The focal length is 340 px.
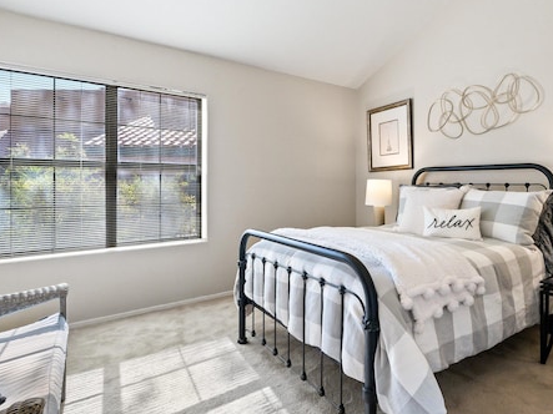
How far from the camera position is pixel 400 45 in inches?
138

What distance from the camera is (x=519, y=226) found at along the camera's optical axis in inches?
82.5

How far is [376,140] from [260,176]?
1.49m

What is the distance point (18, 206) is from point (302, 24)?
2.76 metres

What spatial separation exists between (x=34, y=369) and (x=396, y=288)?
1.43 metres

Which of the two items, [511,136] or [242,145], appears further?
[242,145]

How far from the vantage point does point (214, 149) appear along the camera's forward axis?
3.47m

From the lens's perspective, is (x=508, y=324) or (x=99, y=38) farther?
(x=99, y=38)

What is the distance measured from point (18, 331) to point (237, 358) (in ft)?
3.71

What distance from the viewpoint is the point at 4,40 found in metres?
2.70

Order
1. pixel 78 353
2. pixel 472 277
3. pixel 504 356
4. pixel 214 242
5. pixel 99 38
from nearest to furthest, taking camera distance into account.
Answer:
pixel 472 277
pixel 504 356
pixel 78 353
pixel 99 38
pixel 214 242

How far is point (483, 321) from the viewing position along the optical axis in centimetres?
163

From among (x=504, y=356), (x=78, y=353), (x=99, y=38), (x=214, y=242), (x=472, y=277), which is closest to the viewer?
(x=472, y=277)

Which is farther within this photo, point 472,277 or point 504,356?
point 504,356

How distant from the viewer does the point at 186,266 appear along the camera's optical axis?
342 centimetres

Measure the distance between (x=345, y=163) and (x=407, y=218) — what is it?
172 cm

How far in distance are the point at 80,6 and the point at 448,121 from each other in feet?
10.5

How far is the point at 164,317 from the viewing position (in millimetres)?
3102

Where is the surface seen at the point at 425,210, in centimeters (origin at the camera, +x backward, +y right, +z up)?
(-251, 116, -2)

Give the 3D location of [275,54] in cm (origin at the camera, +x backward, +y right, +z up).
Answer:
(-345, 0, 157)

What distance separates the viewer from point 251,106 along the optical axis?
3.63 metres

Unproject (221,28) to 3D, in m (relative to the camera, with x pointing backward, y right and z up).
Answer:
(-3.03, -0.46, 1.59)

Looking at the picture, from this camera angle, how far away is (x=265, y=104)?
12.2ft
